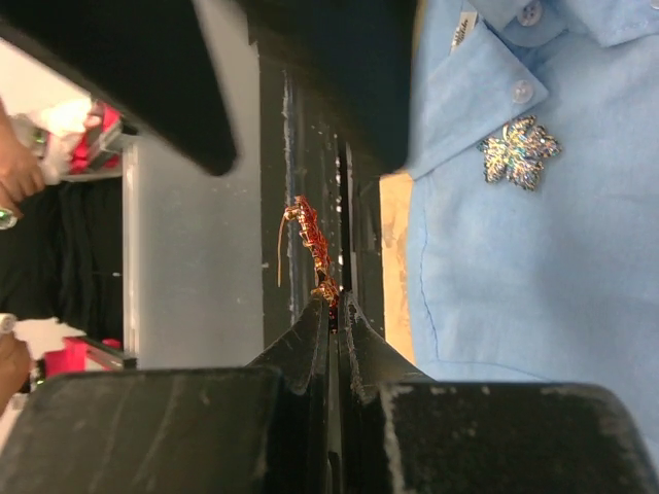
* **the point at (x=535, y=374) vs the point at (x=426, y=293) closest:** the point at (x=535, y=374)
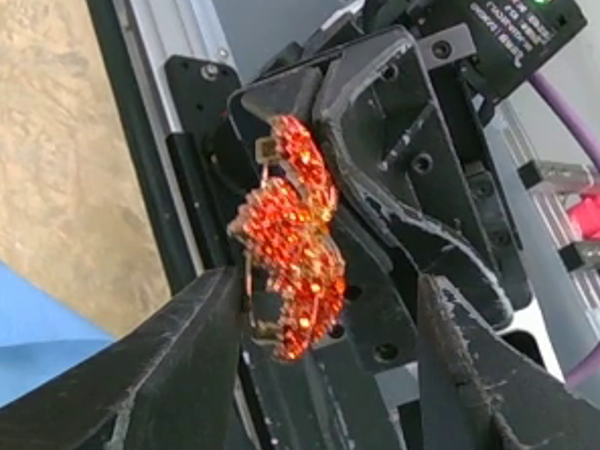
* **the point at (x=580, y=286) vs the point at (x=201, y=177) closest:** the point at (x=201, y=177)
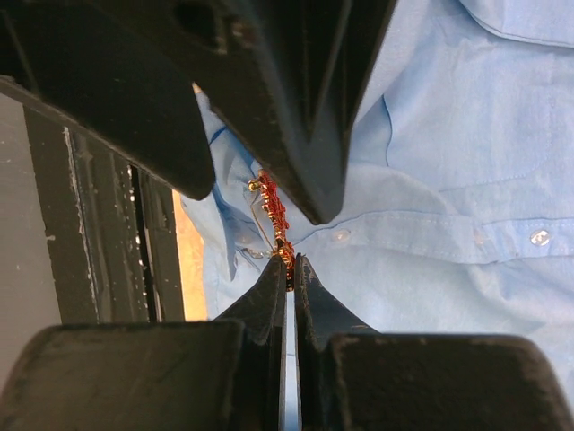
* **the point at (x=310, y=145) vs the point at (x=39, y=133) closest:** the point at (x=310, y=145)
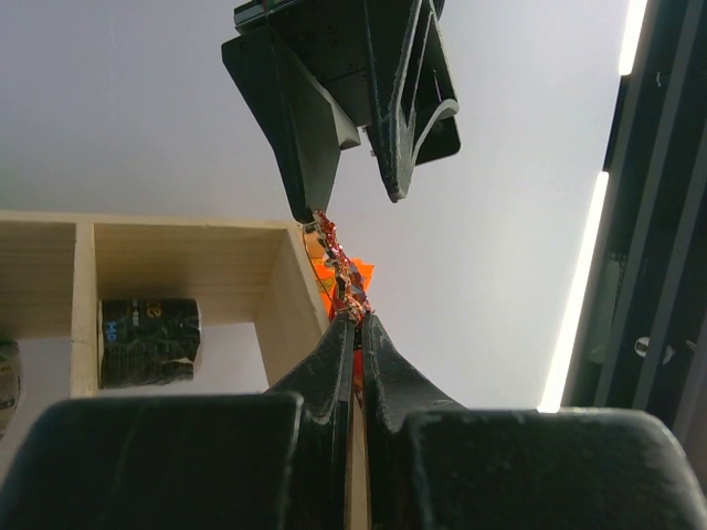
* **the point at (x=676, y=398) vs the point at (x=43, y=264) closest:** the point at (x=43, y=264)
